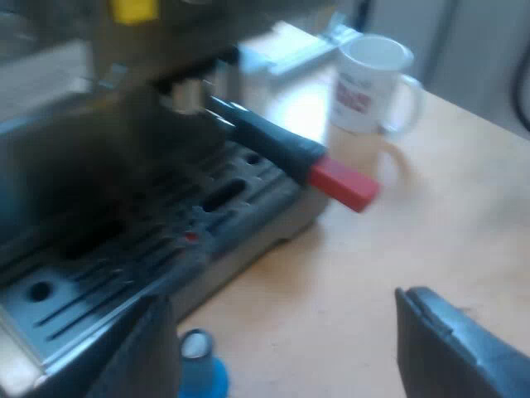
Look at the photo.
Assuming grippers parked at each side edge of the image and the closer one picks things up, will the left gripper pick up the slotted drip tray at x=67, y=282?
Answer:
yes
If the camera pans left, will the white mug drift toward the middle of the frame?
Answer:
no
